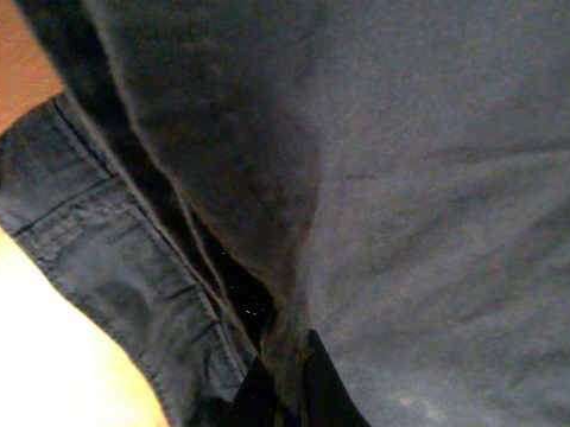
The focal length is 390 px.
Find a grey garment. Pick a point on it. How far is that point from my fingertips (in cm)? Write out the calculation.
Where the fingertips would meet: pixel (293, 350), depth ≈ 9.5 cm
Grey garment: pixel (62, 203), depth ≈ 14.4 cm
Forward = object depth - fingertip depth = 14.4 - 9.5 = 4.9 cm
Right of the fingertips ≈ -8.8 cm
Down from the fingertips ≈ -3.8 cm
Straight-line distance = √(forward² + right² + down²) = √(4.9² + (-8.8)² + (-3.8)²) = 10.8 cm
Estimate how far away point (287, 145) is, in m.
0.16
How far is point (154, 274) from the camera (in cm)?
15.6
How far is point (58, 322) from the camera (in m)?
0.18
